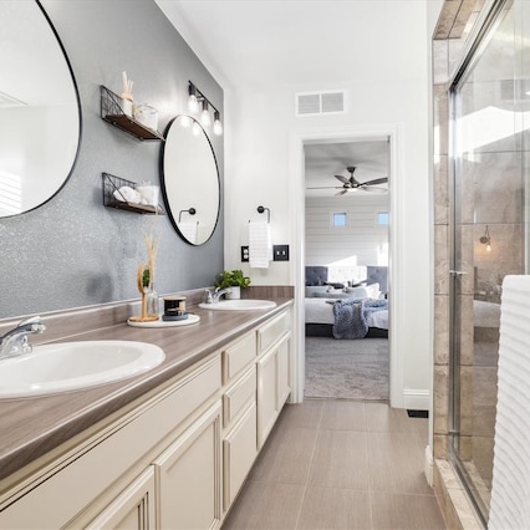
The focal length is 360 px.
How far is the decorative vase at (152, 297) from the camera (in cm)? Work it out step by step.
Endpoints: (152, 282), (154, 317)
True size ≈ 16.3 cm
Size in the image = √((154 - 152)² + (317 - 282)²) = 35 px
Depth = focal length × true size / size in the image = 360 × 16.3 / 35 = 167.7 cm
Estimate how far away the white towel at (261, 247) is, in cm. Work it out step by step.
Endpoints: (260, 220), (261, 268)
True size ≈ 38.7 cm
Size in the image = √((261 - 260)² + (268 - 220)²) = 48 px
Depth = focal length × true size / size in the image = 360 × 38.7 / 48 = 290.3 cm
